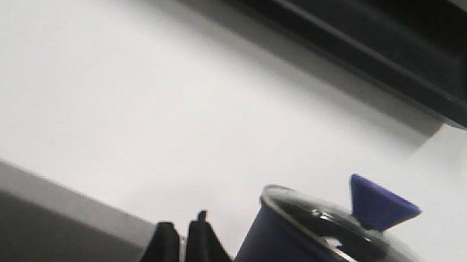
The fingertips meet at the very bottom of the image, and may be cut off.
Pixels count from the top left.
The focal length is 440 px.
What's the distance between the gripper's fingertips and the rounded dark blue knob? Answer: 26.7 cm
